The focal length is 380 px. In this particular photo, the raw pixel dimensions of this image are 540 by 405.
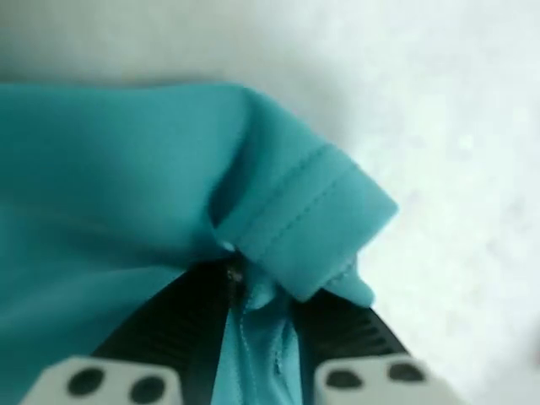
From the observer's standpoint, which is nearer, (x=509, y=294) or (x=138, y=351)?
(x=138, y=351)

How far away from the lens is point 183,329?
0.296 feet

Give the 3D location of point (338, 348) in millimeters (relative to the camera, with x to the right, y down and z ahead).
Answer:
(13, 33, 85)

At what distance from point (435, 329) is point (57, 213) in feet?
0.46

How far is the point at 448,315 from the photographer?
146 millimetres

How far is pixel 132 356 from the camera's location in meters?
0.08

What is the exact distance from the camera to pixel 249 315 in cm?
11.7

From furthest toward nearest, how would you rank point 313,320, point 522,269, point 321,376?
point 522,269 → point 313,320 → point 321,376

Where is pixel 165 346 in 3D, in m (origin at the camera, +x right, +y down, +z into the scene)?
(-0.025, 0.032, 0.085)

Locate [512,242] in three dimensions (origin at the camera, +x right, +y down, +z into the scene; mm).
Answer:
(77, 13, 126)

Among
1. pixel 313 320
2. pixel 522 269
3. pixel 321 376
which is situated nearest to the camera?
pixel 321 376

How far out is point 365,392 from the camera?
71 millimetres

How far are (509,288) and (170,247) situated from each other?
0.12 meters

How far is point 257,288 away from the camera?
0.11m

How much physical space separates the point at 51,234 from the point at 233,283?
53 mm

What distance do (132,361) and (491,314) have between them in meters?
0.13

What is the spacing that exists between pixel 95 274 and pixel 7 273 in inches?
0.95

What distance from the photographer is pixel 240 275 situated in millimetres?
116

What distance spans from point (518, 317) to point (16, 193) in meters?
0.17

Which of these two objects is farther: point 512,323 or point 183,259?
point 512,323

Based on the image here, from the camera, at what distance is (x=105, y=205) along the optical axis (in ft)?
0.34

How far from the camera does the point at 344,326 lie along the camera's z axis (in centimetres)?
9.2

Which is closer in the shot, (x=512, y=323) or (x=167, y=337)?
(x=167, y=337)
